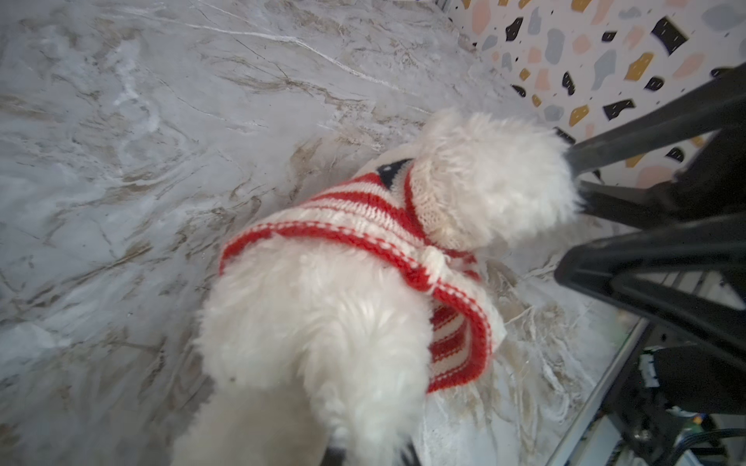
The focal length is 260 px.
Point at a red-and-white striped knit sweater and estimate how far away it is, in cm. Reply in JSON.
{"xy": [361, 214], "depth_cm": 9.5}
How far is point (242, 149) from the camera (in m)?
0.293
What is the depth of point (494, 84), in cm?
53.6
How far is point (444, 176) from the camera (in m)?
0.097
